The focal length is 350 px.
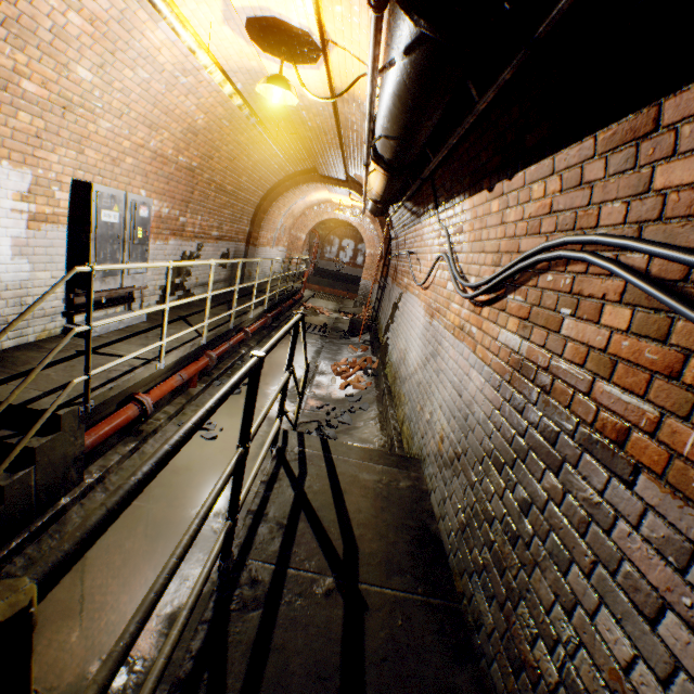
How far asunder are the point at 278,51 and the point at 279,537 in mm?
4824

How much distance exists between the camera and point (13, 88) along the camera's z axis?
309cm

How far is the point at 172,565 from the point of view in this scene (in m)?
1.12

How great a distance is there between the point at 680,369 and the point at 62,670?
11.5 ft

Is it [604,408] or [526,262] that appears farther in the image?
[526,262]

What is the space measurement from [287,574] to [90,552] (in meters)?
2.03

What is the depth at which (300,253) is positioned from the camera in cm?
1708

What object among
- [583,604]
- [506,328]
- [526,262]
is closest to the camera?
[583,604]

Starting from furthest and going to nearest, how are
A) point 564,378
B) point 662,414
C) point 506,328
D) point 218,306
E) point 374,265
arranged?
point 374,265, point 218,306, point 506,328, point 564,378, point 662,414

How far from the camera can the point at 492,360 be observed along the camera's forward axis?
7.46 feet

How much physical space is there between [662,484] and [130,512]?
13.0ft

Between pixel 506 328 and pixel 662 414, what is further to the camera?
pixel 506 328

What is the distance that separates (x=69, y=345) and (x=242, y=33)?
4127 mm

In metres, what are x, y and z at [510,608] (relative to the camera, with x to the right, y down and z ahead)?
(0.74, 1.20, 1.58)

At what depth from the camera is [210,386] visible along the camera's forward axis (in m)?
6.21

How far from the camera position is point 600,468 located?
1.24m

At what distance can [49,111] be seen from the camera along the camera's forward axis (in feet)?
11.4

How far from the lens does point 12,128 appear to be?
10.7 feet

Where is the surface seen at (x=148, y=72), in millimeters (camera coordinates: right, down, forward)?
(-2292, -3166, 3996)

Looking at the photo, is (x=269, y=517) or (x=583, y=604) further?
(x=269, y=517)

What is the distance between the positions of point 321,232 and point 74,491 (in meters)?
29.5

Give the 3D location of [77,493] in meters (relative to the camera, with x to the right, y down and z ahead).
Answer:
(-2.53, 1.38, 3.25)

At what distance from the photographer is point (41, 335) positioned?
4219 mm
